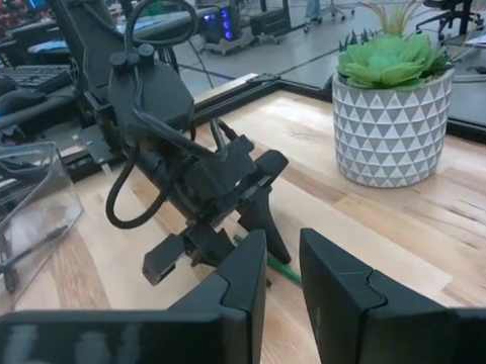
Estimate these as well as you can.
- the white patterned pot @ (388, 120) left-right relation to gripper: right
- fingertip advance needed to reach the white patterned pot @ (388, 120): 25.8 centimetres
